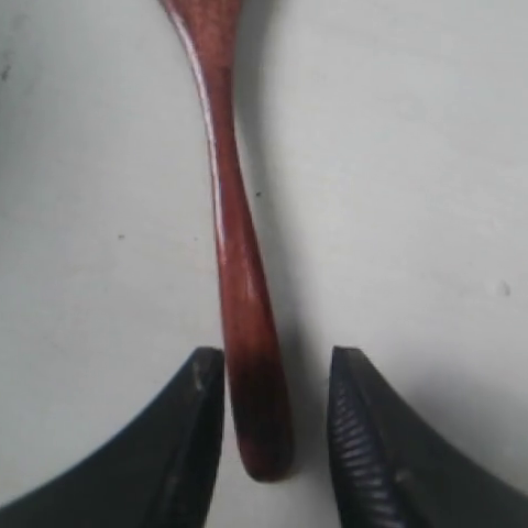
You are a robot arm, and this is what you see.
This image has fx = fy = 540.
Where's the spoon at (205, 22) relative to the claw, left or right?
Left.

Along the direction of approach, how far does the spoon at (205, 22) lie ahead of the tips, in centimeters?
About 5.0 cm.

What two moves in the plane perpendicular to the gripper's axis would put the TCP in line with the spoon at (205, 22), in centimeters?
Left 1.9 cm, up 7.6 cm.

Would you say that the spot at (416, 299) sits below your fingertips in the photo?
No.

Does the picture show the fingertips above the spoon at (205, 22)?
No.

